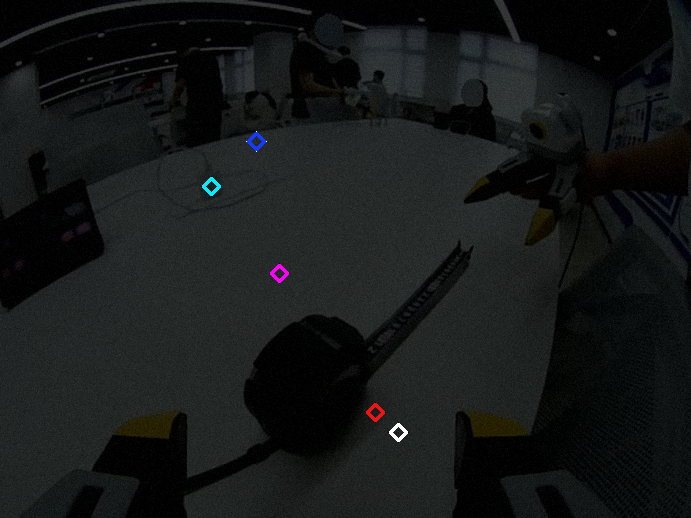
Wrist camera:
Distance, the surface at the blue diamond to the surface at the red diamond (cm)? 105 cm
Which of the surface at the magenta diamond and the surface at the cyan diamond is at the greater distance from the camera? the surface at the cyan diamond
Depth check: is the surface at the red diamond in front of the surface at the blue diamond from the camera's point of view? yes
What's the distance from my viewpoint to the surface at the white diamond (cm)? 19 cm
